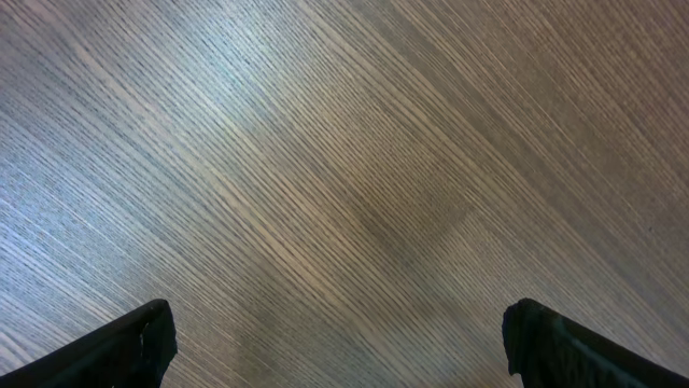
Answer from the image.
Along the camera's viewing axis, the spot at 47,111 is 16.9 centimetres out.
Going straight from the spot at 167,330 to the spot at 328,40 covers 15.0 centimetres.
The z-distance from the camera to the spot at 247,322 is 19.1 centimetres.
